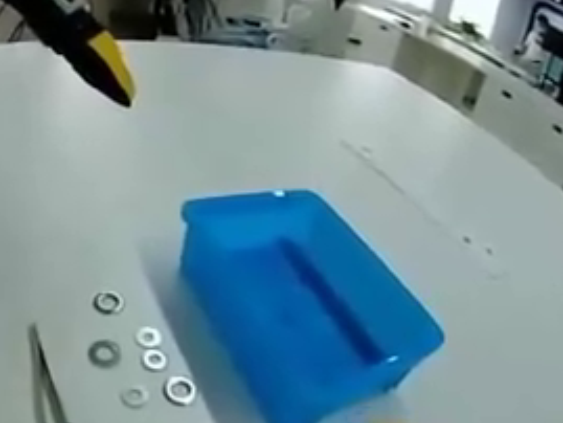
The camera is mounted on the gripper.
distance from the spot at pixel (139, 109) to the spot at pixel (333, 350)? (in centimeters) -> Approx. 39.7cm.
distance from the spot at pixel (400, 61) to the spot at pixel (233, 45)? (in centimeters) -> Approx. 151.0cm.
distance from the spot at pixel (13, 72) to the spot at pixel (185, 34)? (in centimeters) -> Approx. 201.8cm.
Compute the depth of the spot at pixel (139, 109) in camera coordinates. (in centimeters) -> Approx. 54.0cm.
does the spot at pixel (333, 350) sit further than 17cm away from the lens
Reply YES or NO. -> YES.
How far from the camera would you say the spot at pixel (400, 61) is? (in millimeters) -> Approx. 3173mm.
